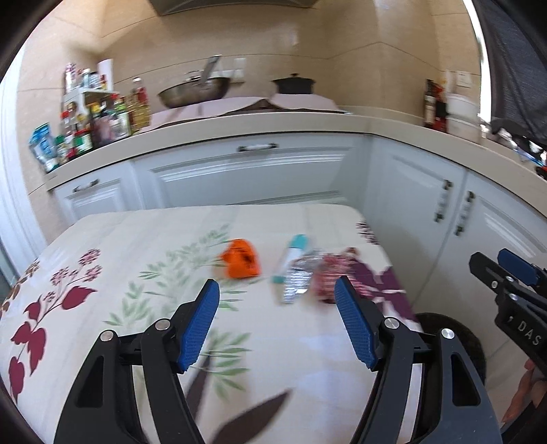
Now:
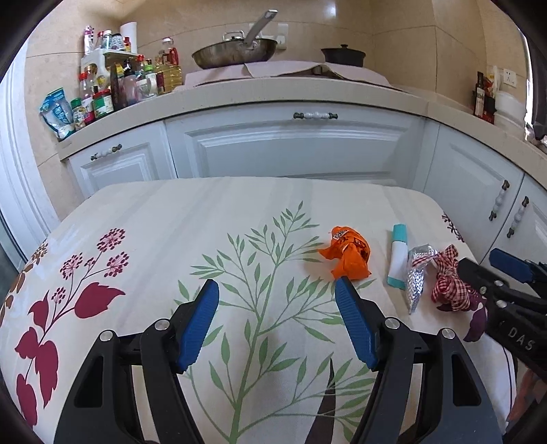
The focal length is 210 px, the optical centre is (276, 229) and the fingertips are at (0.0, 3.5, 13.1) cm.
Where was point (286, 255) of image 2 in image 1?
[203, 263]
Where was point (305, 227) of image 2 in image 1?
[222, 243]
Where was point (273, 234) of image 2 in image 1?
[198, 249]
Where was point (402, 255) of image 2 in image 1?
[293, 258]
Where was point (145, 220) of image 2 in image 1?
[114, 243]
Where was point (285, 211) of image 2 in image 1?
[210, 232]
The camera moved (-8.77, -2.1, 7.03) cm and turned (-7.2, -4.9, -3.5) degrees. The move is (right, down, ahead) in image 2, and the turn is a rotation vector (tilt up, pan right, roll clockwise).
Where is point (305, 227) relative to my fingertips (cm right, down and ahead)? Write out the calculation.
Same point in image 1: (222, 243)
Lens distortion: small
With the camera's turn undone = (222, 243) rotated by (7.2, 4.9, 3.5) degrees = (241, 214)
Parallax in x = 241 - 305 = -64 px
Pixels from centre = 241 - 276 = -35 px
Depth = (focal length · move right - pixels from centre · move ahead) / parallax = (210 · (-8.77) - (-35) · 7.03) / (-64) = (-1841.7 - (-246.05)) / (-64) = -1595.65 / (-64) = 24.9 cm
Right of the camera ≈ 3.5 cm
Down from the camera ≈ -0.1 cm
From the fingertips = (right, down, depth) - fingertips = (3.5, -0.1, 24.9) - (0.0, 3.5, 13.1) = (3.5, -3.6, 11.8) cm
Is that point where the fingertips would close? no
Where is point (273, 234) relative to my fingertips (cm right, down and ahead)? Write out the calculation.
Same point in image 1: (198, 249)
Lens distortion: too large to triangulate
Depth by eye ≈ 23.5 cm
Right of the camera = (x - centre x) · depth / focal length = (273 - 276) · 23.5 / 210 = -0.3 cm
Down from the camera = (y - centre y) · depth / focal length = (234 - 229) · 23.5 / 210 = 0.6 cm
From the fingertips = (right, down, depth) - fingertips = (-0.3, 0.6, 23.5) - (0.0, 3.5, 13.1) = (-0.3, -2.9, 10.4) cm
Is that point where the fingertips would close? no
